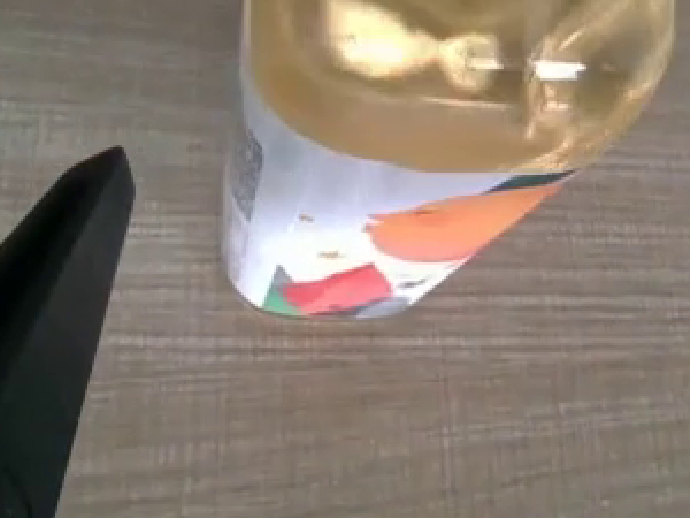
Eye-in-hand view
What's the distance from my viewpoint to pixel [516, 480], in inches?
The camera is separated from pixel [516, 480] by 8.7 in.
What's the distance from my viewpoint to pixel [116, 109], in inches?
The camera is separated from pixel [116, 109] by 8.9 in.
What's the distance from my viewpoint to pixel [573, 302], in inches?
The camera is separated from pixel [573, 302] by 9.4 in.
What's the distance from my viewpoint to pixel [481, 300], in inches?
The camera is separated from pixel [481, 300] by 9.2 in.
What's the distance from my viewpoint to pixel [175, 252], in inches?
The camera is separated from pixel [175, 252] by 8.6 in.
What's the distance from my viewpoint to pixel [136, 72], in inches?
The camera is separated from pixel [136, 72] by 9.0 in.
